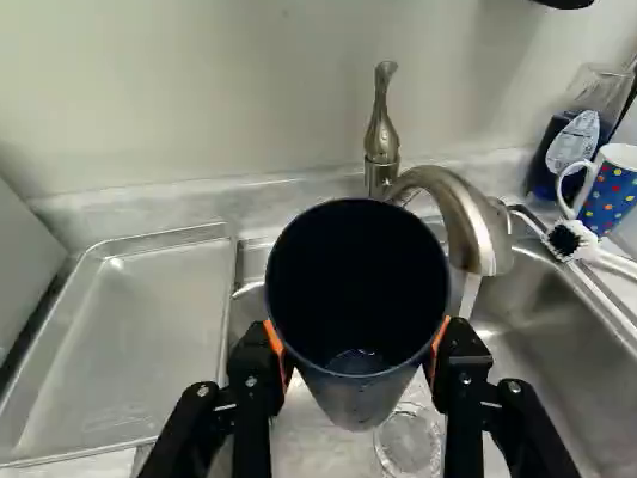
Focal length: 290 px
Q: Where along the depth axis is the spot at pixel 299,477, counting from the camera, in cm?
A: 43.4 cm
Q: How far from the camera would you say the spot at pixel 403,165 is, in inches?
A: 19.7 in
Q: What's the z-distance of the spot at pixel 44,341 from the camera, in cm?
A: 38.0 cm
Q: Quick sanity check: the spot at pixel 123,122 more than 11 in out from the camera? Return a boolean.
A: true
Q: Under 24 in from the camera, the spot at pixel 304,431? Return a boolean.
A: true
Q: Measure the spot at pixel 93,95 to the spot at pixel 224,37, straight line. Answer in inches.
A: 7.1 in
